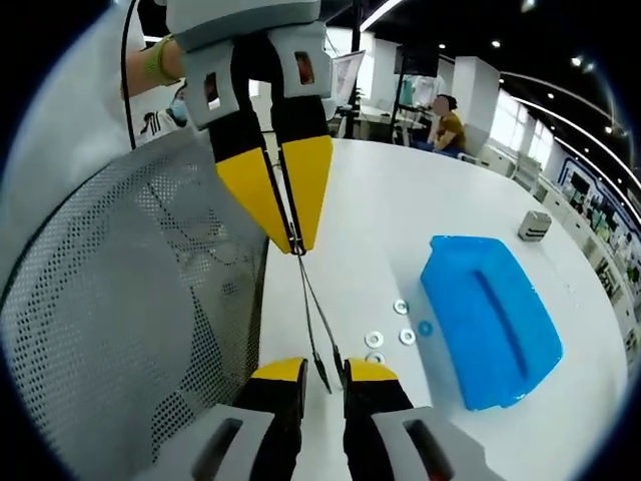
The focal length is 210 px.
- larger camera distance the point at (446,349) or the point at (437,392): The point at (446,349)
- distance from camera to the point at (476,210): 35.3 centimeters
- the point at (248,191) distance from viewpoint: 7.5 centimeters
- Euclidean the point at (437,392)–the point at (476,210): 38.2 centimeters
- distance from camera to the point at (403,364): 14.6 centimeters
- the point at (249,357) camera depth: 17.0 centimeters
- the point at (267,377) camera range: 7.7 centimeters
